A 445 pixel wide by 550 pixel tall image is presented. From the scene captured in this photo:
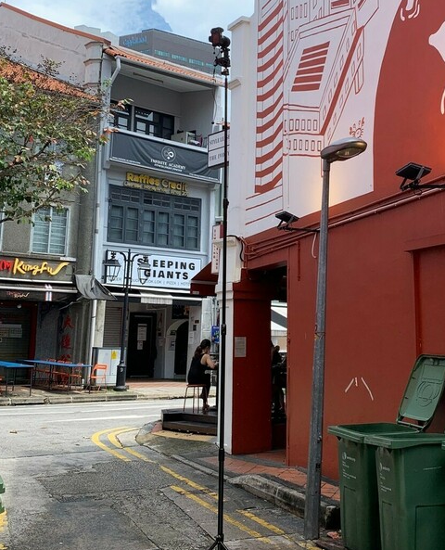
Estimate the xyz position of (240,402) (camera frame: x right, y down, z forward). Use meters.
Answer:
(0.31, 2.09, 11.70)

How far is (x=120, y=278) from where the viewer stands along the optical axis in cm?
2744

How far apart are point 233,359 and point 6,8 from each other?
2470cm

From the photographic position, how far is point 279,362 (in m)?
14.5

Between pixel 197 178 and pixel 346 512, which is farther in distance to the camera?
pixel 197 178

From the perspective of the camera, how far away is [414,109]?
7.77 meters

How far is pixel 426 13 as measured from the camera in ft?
25.1

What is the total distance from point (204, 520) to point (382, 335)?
9.41 ft

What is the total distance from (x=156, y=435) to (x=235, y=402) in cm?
275

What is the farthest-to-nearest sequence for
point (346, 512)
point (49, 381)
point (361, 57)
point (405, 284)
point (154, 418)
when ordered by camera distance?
1. point (49, 381)
2. point (154, 418)
3. point (361, 57)
4. point (405, 284)
5. point (346, 512)

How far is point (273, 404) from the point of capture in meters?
13.4

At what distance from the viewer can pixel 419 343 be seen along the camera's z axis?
7.53m

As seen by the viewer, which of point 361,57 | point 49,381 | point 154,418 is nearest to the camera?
point 361,57

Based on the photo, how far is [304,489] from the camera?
8.43 m

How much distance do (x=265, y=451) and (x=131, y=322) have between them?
18979mm

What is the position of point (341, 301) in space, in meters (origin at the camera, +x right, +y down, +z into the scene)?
(1.59, 0.35, 9.21)

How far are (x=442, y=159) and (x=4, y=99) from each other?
16.0 m

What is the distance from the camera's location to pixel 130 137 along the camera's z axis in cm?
2749

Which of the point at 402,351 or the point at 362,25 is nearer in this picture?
the point at 402,351

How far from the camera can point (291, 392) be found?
417 inches

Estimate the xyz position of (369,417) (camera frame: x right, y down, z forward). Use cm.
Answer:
(178, 171, 843)

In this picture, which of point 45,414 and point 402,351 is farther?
point 45,414

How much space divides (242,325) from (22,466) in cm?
401
